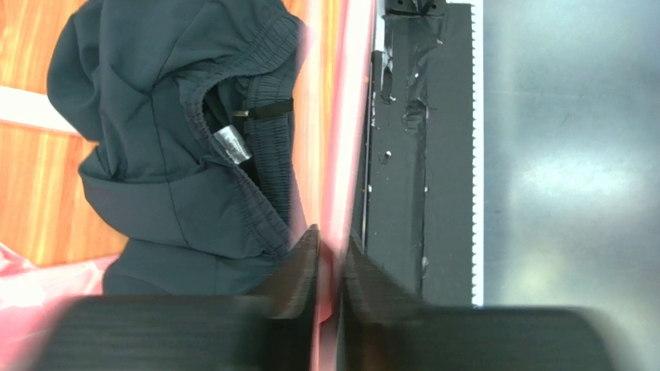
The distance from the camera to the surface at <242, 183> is 310mm.
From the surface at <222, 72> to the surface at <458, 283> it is 315mm.
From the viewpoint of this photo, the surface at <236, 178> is 323mm away.
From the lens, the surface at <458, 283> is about 371mm away.
